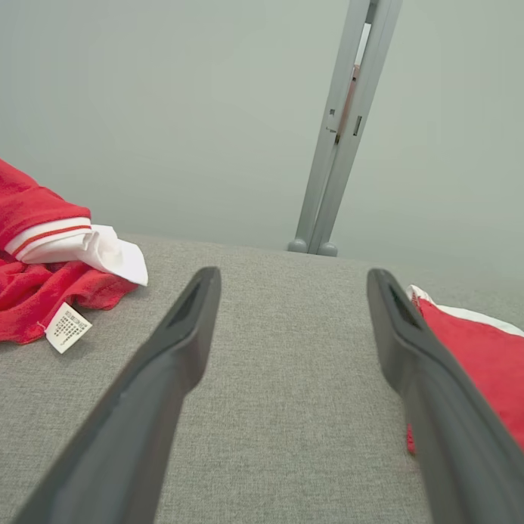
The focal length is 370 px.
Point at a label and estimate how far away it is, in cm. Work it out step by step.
Location: (68, 326)
Edges: (50, 341), (78, 313)
Span in pixels = √((78 - 50)² + (341 - 313)²) = 40 px
True span ≈ 2.6 cm
Distance = focal length · true span / span in pixels = 370 · 2.6 / 40 = 24.1 cm
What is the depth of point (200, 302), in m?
0.089
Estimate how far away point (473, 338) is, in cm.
28.8
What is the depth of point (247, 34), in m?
0.578
